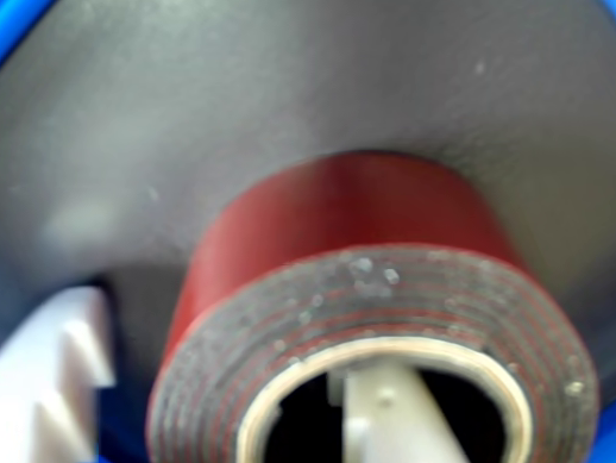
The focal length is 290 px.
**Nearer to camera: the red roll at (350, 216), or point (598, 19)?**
The red roll at (350, 216)

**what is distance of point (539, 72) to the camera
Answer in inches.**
About 4.4 inches

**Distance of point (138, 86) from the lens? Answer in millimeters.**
About 101 millimeters

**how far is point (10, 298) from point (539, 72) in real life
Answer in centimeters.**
About 22.5 centimeters

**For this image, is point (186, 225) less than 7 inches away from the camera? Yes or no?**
Yes

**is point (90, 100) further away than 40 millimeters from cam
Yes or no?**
Yes

